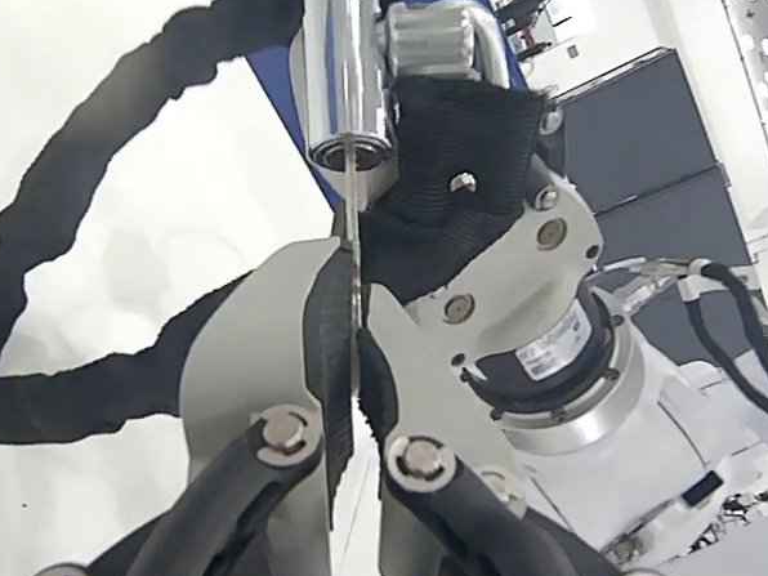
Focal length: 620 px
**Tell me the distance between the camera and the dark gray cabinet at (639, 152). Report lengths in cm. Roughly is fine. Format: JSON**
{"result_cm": 350}

